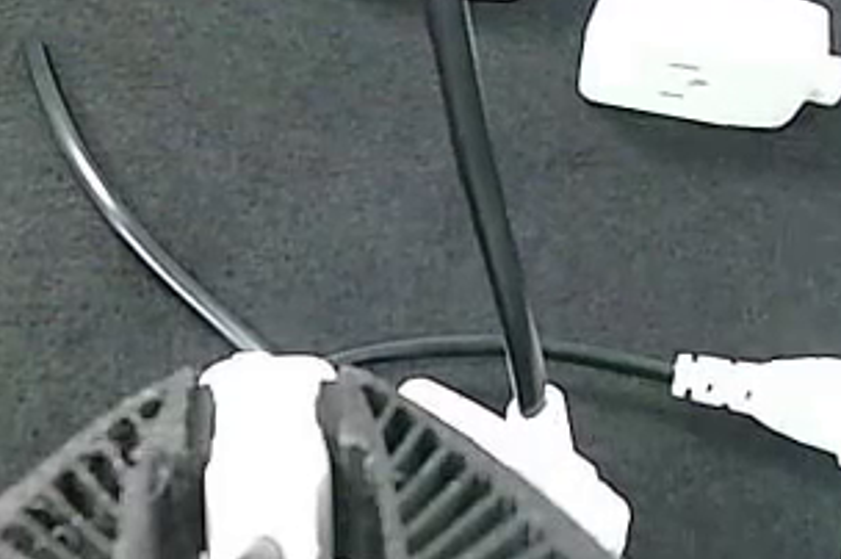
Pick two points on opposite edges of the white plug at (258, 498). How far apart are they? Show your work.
Actual size ≈ 1.2 cm
Opposite edges: (203, 498), (333, 498)
Size in pixels = 333 − 203 = 130 px
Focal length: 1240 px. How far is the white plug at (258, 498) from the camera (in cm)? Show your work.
Depth = focal length × actual size ÷ size in pixels = 1240 × 1.2 ÷ 130 = 11.4 cm
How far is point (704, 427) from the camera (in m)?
0.24
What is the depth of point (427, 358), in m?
0.24
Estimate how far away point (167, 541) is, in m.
0.11
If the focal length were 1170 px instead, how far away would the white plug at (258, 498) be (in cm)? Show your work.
Depth = focal length × actual size ÷ size in pixels = 1170 × 1.2 ÷ 130 = 10.8 cm
